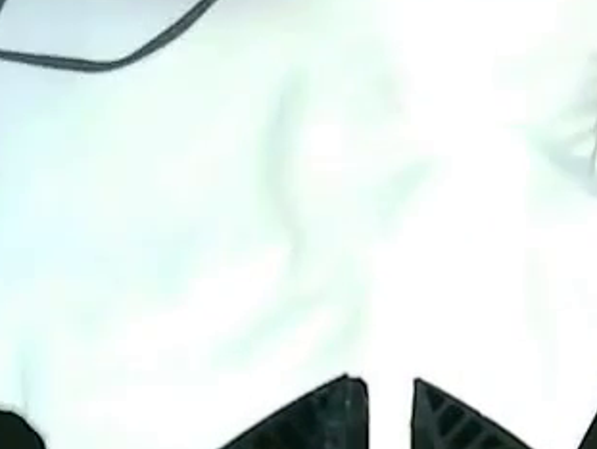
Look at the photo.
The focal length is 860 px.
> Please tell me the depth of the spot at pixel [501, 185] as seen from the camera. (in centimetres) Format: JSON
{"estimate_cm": 24.2}
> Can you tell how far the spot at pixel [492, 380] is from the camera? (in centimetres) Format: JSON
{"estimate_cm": 24.5}
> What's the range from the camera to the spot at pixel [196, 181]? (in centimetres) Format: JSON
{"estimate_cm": 24.9}
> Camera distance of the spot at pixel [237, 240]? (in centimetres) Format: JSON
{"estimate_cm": 24.9}
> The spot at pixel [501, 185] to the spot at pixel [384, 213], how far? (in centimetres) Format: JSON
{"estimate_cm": 3.4}
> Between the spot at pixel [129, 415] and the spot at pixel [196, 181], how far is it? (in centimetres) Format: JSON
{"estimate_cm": 6.9}
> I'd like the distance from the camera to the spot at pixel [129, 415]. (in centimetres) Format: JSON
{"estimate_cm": 25.3}
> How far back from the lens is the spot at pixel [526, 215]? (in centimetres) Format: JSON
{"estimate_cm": 24.3}
